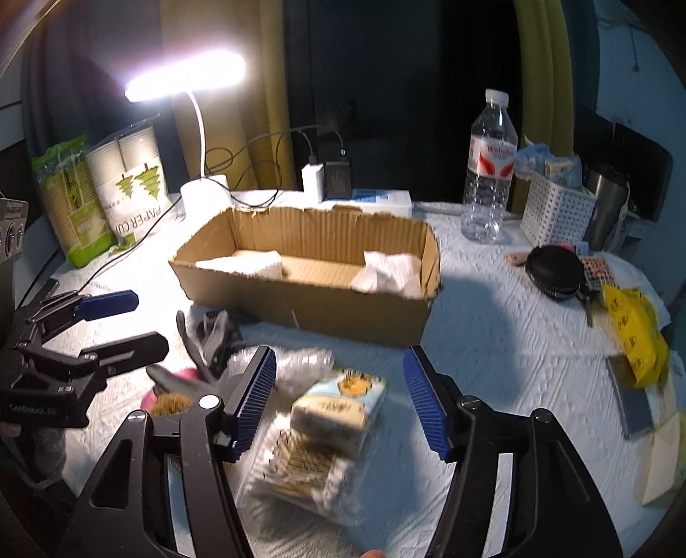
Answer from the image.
Operator: Tell me how far into the scene the spot at column 193, row 204 sits, measured from the camera. A rough figure will do. Write numbers in words.
Robot: forty-one centimetres
Operator: is the camera less than 100 centimetres away from the spot at column 464, row 90
Write 1 for yes and 0 for no.
Robot: 1
Operator: depth from camera for the spot at column 251, row 489
A rough figure will do. Write numbers in words.
Robot: twelve centimetres
